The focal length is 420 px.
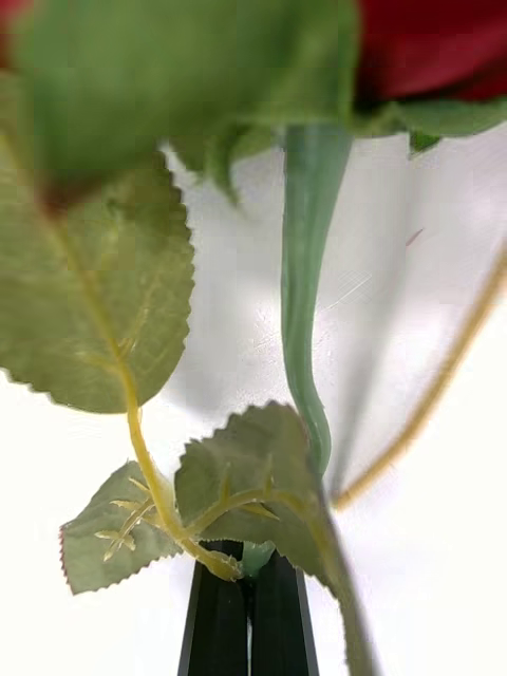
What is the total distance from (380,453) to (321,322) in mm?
42

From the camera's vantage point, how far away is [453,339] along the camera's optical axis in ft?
0.335

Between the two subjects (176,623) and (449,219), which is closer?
(449,219)

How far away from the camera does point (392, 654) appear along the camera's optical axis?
0.457ft

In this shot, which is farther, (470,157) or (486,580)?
(486,580)

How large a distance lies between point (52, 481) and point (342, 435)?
3.67 inches

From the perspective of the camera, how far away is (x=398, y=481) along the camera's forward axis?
0.117 meters

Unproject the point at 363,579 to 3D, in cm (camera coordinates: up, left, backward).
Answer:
(-7.7, -3.6, -13.0)

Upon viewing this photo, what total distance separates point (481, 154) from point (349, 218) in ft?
0.100

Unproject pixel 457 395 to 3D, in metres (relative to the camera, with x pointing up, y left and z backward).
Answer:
(-0.015, -0.053, -0.106)

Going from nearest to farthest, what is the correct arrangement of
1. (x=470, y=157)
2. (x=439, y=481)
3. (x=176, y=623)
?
(x=470, y=157), (x=439, y=481), (x=176, y=623)

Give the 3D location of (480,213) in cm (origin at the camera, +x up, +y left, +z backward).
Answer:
(2.8, -5.1, -9.2)

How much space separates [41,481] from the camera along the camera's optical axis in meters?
0.133

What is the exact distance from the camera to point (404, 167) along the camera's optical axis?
9.2 cm

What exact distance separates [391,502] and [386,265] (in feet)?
0.225

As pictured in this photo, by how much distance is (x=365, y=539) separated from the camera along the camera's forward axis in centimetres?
12.5

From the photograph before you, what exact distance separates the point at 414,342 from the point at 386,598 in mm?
87

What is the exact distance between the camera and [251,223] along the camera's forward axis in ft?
0.325

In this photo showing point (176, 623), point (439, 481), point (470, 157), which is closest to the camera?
point (470, 157)

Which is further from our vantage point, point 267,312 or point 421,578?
point 421,578

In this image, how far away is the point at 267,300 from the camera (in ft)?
0.349

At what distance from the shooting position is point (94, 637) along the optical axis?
0.155 m
